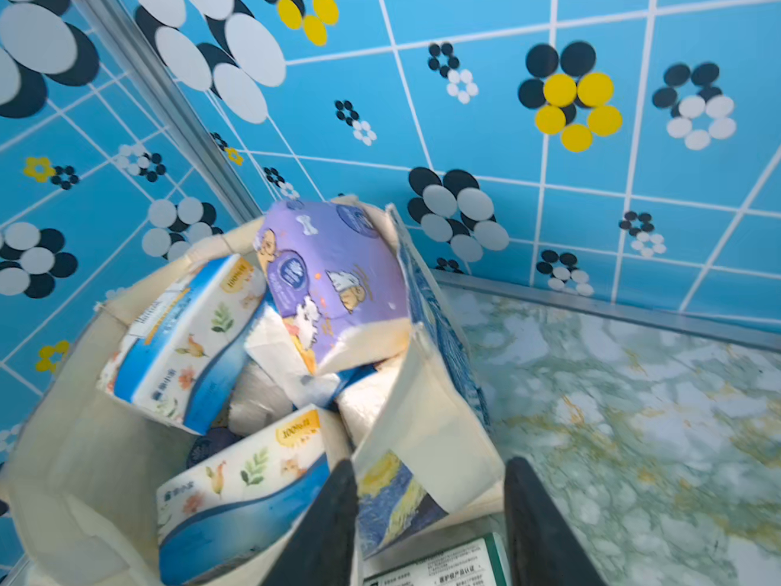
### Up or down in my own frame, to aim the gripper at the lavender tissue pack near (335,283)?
Down

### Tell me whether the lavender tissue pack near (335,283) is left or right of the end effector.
Left

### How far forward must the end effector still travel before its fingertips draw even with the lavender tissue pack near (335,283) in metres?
0.194 m

